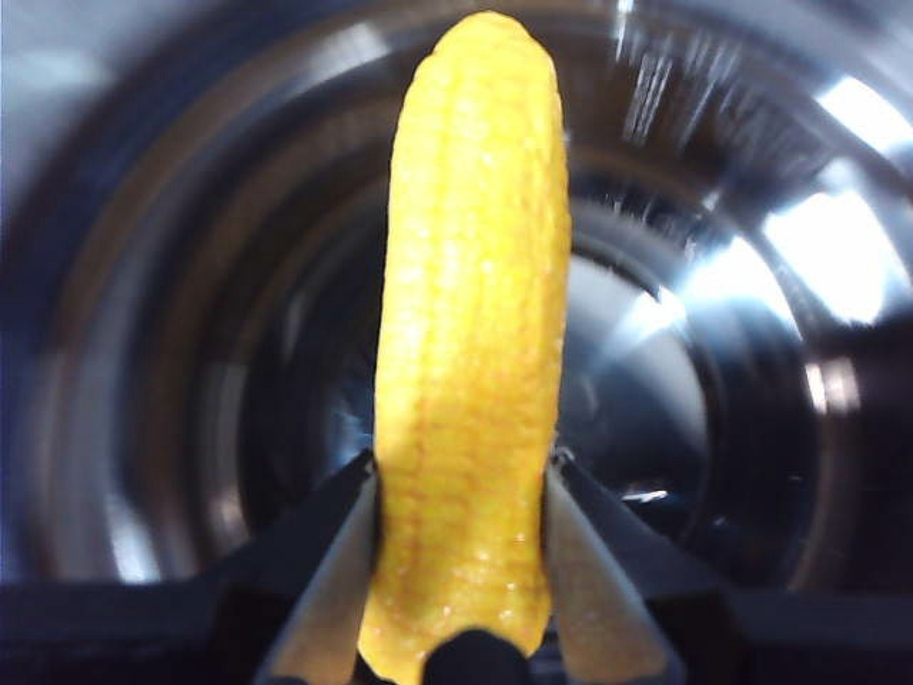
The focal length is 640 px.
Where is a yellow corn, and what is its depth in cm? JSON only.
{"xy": [480, 220], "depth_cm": 11.3}
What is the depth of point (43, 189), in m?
0.172
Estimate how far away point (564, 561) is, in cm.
11.2
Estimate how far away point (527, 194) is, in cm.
11.6
